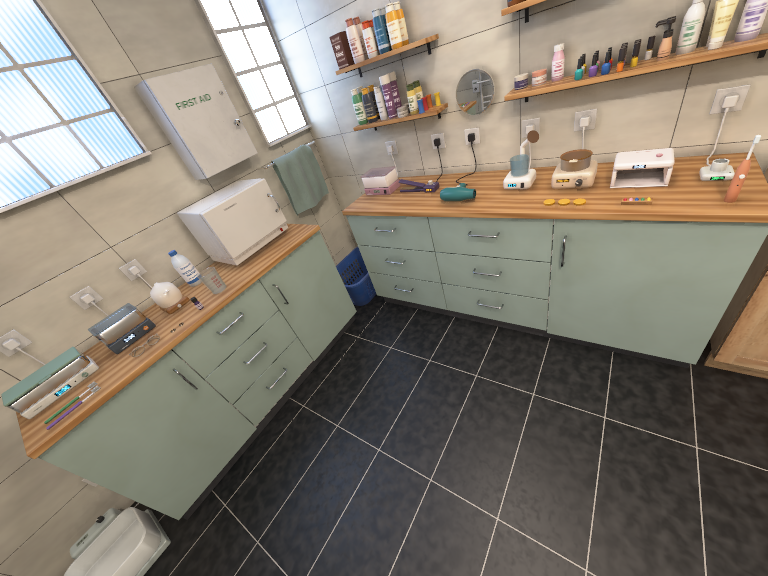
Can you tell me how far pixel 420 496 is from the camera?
4.392ft

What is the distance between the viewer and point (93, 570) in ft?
4.72

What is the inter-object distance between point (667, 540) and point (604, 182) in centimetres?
135.4

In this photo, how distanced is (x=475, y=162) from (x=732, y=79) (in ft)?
3.23

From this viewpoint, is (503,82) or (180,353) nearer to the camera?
(180,353)

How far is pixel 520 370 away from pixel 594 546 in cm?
75.6

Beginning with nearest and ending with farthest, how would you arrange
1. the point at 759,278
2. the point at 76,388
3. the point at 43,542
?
the point at 759,278 < the point at 76,388 < the point at 43,542

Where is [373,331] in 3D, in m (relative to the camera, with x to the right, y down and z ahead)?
(-0.078, 0.324, 2.234)

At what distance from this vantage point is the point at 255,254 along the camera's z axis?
5.803ft

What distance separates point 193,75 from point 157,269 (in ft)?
3.32

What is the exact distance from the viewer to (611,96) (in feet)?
4.20

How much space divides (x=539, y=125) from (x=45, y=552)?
10.382 feet

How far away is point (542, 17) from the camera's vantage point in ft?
4.06

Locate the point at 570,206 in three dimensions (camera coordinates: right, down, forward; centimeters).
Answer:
(76.5, -33.4, 122.8)

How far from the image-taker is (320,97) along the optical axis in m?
2.04

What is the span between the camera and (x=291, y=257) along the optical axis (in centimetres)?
174.6

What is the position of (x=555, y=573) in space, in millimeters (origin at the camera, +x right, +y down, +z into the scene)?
(600, 998, 1047)

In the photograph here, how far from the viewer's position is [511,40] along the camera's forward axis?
52.56 inches

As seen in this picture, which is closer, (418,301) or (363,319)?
(418,301)

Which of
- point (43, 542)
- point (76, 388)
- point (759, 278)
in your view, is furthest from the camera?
point (43, 542)

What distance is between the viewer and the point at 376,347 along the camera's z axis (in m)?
2.10

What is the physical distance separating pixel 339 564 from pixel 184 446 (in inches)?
34.49

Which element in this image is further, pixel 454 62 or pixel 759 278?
pixel 454 62
